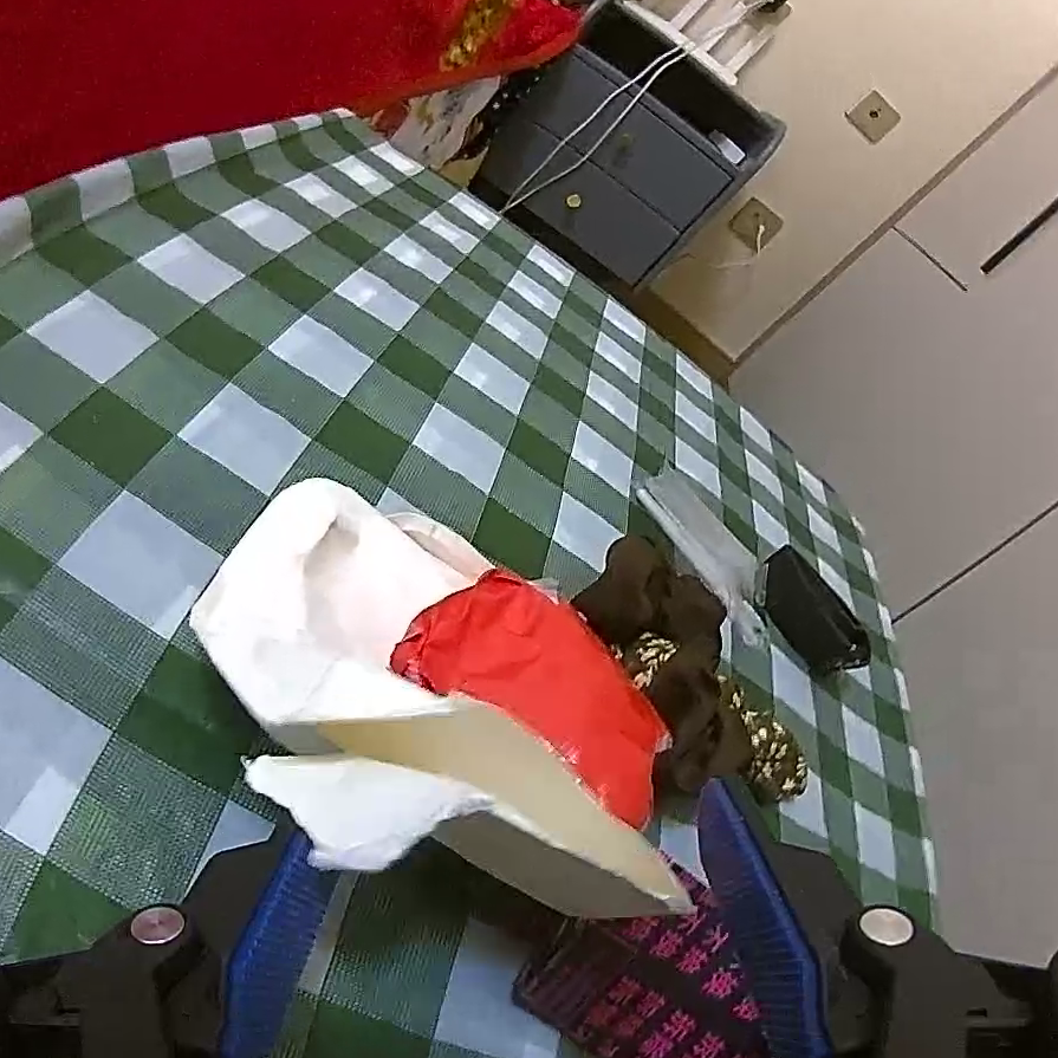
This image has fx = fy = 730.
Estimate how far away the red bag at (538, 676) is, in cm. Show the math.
Physical size ≈ 6.2 cm
Opposite edges: (431, 606), (655, 752)
Size in the image = √((655 - 431)² + (752 - 606)²) = 267 px
Distance = focal length × physical size / size in the image = 730 × 6.2 / 267 = 17.0 cm
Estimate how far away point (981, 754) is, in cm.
51.3
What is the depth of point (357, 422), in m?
0.23
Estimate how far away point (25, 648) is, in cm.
12.5
